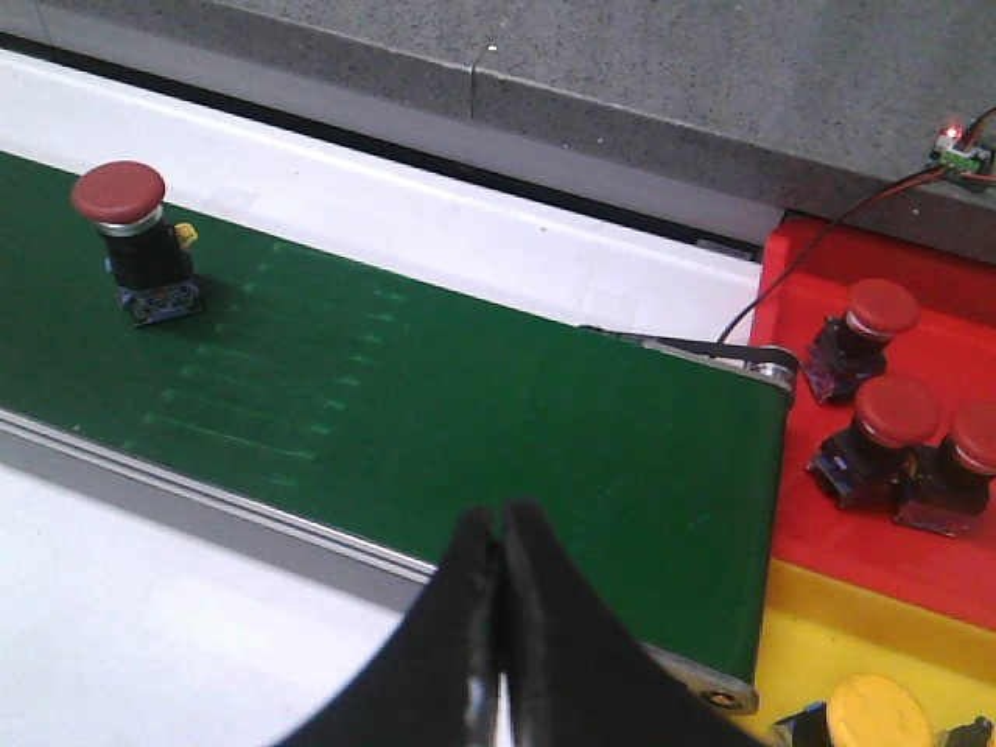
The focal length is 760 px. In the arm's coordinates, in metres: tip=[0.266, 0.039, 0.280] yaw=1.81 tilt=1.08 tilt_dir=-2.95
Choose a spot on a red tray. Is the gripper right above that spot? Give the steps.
Red tray: pixel (942, 575)
Where the gripper would land: below the picture
Offset right in the picture ≈ 0.244 m
Offset up in the picture ≈ 0.122 m
Picture right, in the arm's axes = (cos(yaw), sin(yaw)) = (cos(1.81), sin(1.81)) = (-0.237, 0.972)
Picture up, in the arm's axes = (-sin(yaw), cos(yaw)) = (-0.972, -0.237)
Move = offset right · picture right + offset up · picture up = 0.244 · (-0.237, 0.972) + 0.122 · (-0.972, -0.237) = (-0.176, 0.208) m
Goal = tip + move = (0.266, 0.039) + (-0.176, 0.208) = (0.090, 0.247) m
Distance to move = √((-0.176)² + 0.208²) = 0.272 m
Lined up (within 0.02 m)? 0.272 ≥ 0.02, so no
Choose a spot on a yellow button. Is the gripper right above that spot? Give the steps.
Yellow button: pixel (869, 711)
Where the gripper would land: below the picture
Offset right in the picture ≈ 0.146 m
Offset up in the picture ≈ 0.034 m
Picture right, in the arm's axes = (cos(yaw), sin(yaw)) = (cos(1.81), sin(1.81)) = (-0.237, 0.972)
Picture up, in the arm's axes = (-sin(yaw), cos(yaw)) = (-0.972, -0.237)
Move = offset right · picture right + offset up · picture up = 0.146 · (-0.237, 0.972) + 0.034 · (-0.972, -0.237) = (-0.068, 0.134) m
Goal = tip + move = (0.266, 0.039) + (-0.068, 0.134) = (0.198, 0.173) m
Distance to move = √((-0.068)² + 0.134²) = 0.150 m
Lined up (within 0.02 m)? 0.150 ≥ 0.02, so no
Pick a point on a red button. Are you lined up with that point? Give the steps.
Red button: pixel (122, 190)
Where the gripper would land: below the picture
Offset right in the picture ≈ -0.155 m
Offset up in the picture ≈ 0.222 m
Picture right, in the arm's axes = (cos(yaw), sin(yaw)) = (cos(1.81), sin(1.81)) = (-0.237, 0.972)
Picture up, in the arm's axes = (-sin(yaw), cos(yaw)) = (-0.972, -0.237)
Move = offset right · picture right + offset up · picture up = -0.155 · (-0.237, 0.972) + 0.222 · (-0.972, -0.237) = (-0.179, -0.203) m
Goal = tip + move = (0.266, 0.039) + (-0.179, -0.203) = (0.087, -0.164) m
Distance to move = √((-0.179)² + (-0.203)²) = 0.271 m
Lined up (within 0.02 m)? 0.271 ≥ 0.02, so no
